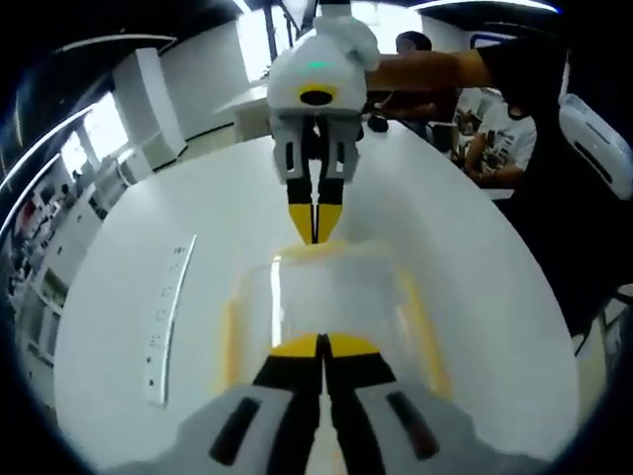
What's the camera's distance to point (x=276, y=189)?
Answer:
About 40.0 centimetres
Work out how far the spot located at (x=163, y=317) is from the camera's viewpoint.
Answer:
About 22.4 centimetres
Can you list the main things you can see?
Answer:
Two grippers, a white table, a clear item with yellow edges, a white strip, people, windows
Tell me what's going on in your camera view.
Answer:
Two grippers with yellow tips are over a white table holding a clear, yellow-edged item and a long white strip, with people sitting in the room behind.
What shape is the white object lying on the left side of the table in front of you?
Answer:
It is long, thin and straight, like a narrow strip.
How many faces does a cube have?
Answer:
Six faces
